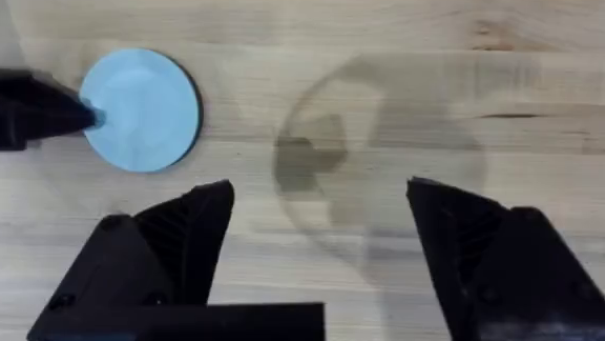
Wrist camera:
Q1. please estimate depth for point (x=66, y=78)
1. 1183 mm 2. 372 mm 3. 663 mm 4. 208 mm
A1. 2. 372 mm

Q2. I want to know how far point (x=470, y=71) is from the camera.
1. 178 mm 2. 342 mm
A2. 2. 342 mm

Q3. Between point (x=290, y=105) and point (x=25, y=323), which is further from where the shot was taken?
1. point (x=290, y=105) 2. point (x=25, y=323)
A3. 2. point (x=25, y=323)

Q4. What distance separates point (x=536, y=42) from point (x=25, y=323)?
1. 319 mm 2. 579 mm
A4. 2. 579 mm

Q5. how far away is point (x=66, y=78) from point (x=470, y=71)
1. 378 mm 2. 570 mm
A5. 1. 378 mm

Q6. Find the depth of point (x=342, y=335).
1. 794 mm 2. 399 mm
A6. 2. 399 mm

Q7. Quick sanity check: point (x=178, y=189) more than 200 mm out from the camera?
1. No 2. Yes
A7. 2. Yes

